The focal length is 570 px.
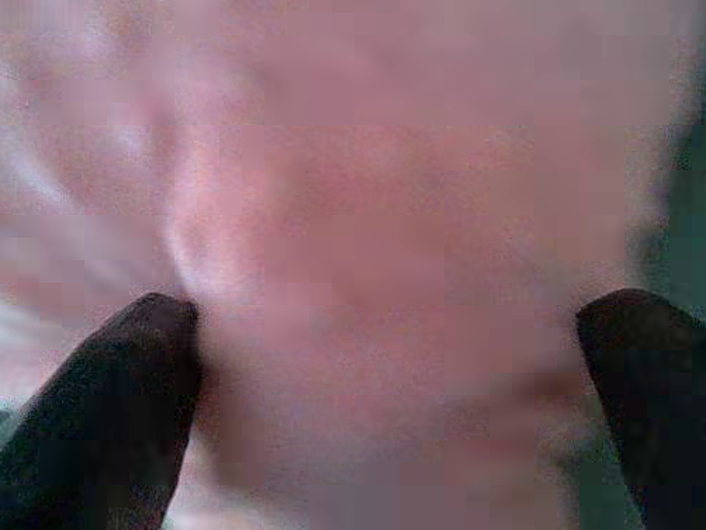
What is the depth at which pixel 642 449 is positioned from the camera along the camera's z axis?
0.080m

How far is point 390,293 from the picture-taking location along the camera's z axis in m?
0.088

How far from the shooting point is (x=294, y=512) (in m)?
0.091

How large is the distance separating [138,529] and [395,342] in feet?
0.142

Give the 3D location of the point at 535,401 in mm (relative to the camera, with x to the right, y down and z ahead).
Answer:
(30, 23, 94)

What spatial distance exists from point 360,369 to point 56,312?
0.056 meters

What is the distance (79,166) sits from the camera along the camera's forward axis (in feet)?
0.328

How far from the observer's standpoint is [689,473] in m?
0.070

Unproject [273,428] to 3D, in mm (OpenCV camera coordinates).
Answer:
(-12, 26, 88)

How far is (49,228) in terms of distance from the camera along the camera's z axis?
0.331 ft

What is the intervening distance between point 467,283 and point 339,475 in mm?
37

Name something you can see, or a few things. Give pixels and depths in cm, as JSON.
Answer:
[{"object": "blurred pink pillow", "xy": [383, 228], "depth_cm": 9.0}]

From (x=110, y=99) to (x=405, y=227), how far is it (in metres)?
0.057

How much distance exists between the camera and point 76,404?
0.210ft

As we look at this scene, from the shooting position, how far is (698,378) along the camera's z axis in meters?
0.070
